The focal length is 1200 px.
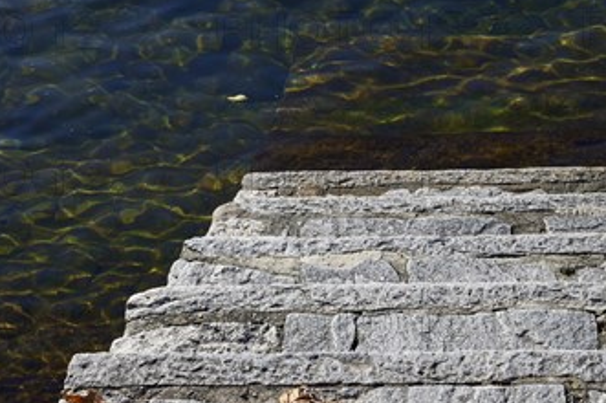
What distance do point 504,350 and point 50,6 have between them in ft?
23.8

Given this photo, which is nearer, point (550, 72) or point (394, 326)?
point (394, 326)

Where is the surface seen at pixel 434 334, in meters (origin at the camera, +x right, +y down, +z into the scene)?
(0.53, 0.53, 4.77)

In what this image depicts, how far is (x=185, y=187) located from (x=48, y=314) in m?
1.48

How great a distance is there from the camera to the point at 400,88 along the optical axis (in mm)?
9209

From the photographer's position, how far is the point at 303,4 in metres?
10.3

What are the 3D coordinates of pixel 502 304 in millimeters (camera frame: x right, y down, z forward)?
(820, 425, 4897)

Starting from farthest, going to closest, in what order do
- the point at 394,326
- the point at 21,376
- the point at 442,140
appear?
the point at 442,140, the point at 21,376, the point at 394,326

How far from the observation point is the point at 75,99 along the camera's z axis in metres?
9.57

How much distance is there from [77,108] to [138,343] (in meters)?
4.87

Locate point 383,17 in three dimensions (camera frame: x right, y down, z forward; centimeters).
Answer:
(67, -154, 1005)

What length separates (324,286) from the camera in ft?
16.6

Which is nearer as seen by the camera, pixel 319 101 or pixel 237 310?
pixel 237 310

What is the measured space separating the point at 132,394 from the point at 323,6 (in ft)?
20.9

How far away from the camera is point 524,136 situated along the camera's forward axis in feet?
27.6

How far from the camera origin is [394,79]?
9.31m

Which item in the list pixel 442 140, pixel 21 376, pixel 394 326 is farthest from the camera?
pixel 442 140

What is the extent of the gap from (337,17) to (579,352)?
6223mm

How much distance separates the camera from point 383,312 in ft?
16.1

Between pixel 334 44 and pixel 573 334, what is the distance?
5.50 m

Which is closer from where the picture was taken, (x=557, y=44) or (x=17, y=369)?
(x=17, y=369)

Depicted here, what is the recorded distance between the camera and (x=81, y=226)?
27.2 feet

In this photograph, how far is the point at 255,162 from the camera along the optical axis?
28.0 ft
